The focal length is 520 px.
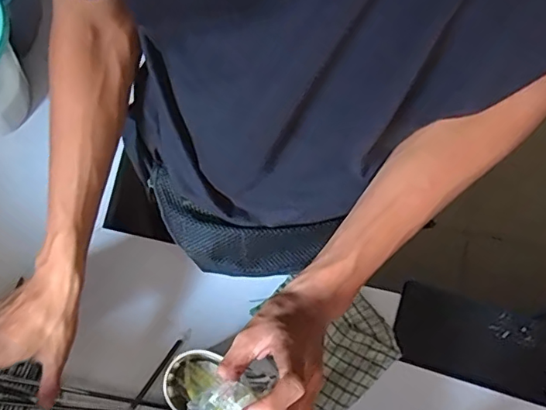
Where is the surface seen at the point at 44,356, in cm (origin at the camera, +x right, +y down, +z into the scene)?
(-22.1, 14.6, 46.1)

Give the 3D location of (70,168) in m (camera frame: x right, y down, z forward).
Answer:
(-0.182, -0.033, 0.450)

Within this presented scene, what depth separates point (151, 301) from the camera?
1.952ft

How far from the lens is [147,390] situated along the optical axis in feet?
1.861

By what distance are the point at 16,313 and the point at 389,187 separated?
358 mm

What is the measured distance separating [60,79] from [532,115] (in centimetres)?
37.6

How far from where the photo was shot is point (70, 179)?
450mm

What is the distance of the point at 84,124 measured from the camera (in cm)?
45.0

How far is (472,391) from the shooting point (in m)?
0.648

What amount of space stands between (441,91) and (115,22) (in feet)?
0.863

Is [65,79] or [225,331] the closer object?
[65,79]

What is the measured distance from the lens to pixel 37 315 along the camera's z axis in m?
0.455

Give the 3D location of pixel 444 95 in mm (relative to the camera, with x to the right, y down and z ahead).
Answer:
(111, -70, 382)

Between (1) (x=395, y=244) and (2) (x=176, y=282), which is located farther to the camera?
(2) (x=176, y=282)

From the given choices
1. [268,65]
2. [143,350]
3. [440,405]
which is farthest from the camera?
[440,405]

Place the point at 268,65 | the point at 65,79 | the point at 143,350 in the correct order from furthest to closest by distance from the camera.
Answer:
the point at 143,350 > the point at 65,79 > the point at 268,65

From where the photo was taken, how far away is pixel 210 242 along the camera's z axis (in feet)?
1.724

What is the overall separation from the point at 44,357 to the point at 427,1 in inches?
16.59

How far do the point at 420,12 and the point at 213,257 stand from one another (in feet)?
1.055

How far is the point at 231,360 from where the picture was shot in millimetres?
409

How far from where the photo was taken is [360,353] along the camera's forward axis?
0.614 m

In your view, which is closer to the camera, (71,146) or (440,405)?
(71,146)

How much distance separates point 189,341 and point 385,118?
365 mm
